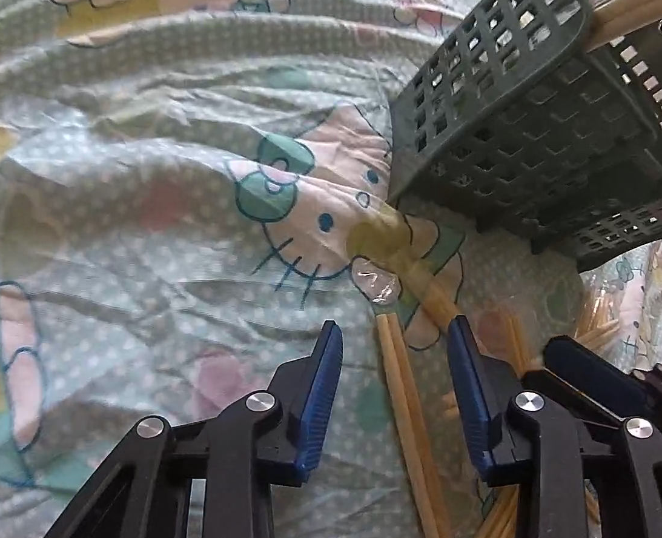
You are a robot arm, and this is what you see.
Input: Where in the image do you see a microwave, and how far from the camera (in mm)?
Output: I don't see any microwave in this image.
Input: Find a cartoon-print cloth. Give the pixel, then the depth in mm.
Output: (x=119, y=131), 118 mm
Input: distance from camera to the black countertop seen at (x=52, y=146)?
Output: The camera can't see the black countertop from here.
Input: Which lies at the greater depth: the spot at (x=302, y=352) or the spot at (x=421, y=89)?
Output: The spot at (x=421, y=89)
